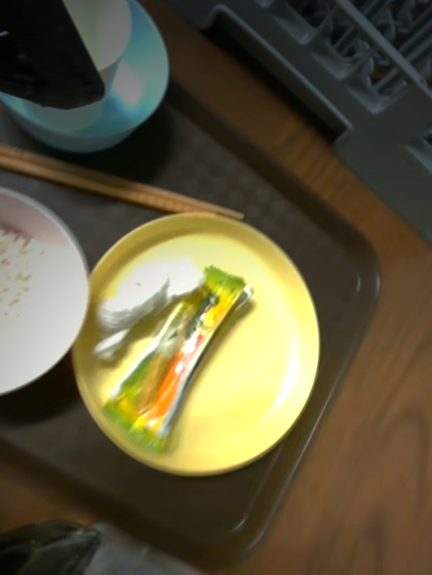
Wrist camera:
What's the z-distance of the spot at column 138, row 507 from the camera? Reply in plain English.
The camera is separated from the spot at column 138, row 507 by 28.2cm.
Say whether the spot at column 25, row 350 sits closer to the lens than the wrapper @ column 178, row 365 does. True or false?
true
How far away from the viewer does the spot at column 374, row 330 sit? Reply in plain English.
The z-distance from the camera to the spot at column 374, row 330 is 37.7cm.
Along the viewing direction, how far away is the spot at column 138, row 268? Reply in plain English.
As far as I can tell, the spot at column 138, row 268 is 30.6cm from the camera.
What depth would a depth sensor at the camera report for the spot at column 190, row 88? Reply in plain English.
The range from the camera to the spot at column 190, row 88 is 35.4cm.
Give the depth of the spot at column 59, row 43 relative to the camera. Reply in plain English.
Seen from the camera, the spot at column 59, row 43 lies at a depth of 7.7cm.
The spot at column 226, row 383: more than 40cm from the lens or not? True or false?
false
